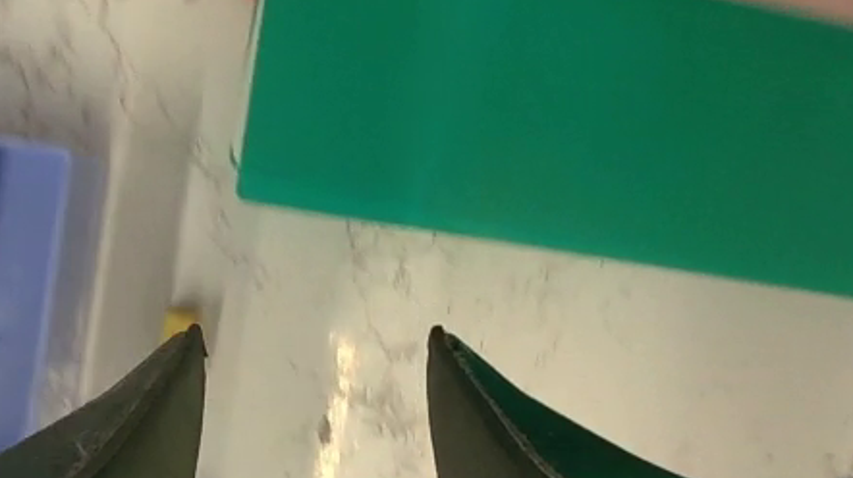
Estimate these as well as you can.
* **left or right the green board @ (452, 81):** Right
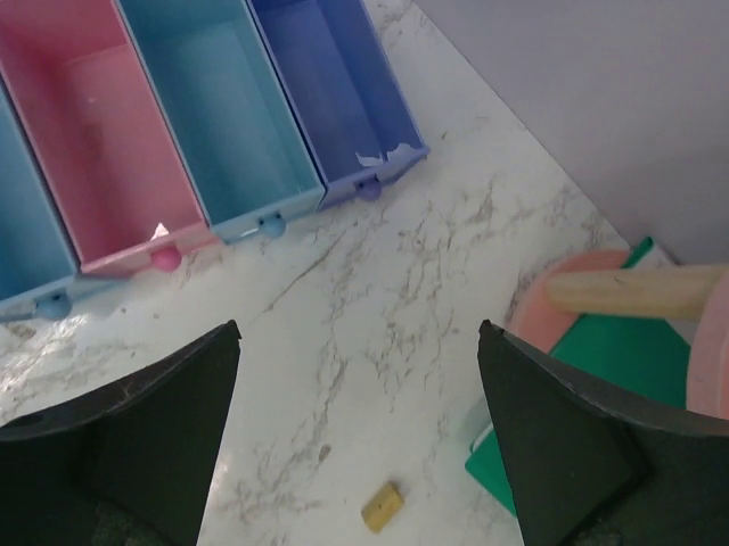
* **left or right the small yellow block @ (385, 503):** Right
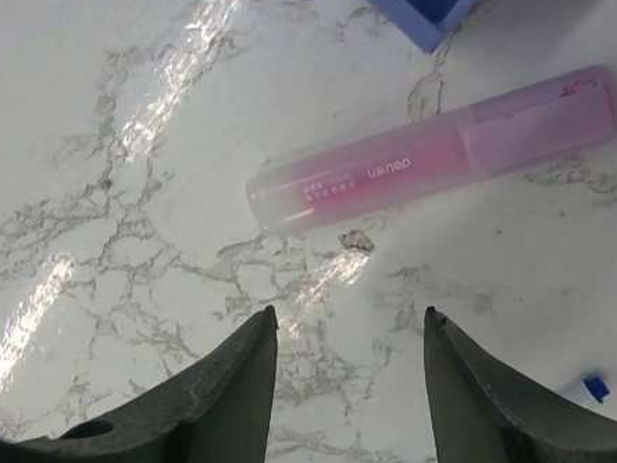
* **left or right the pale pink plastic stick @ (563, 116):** Right
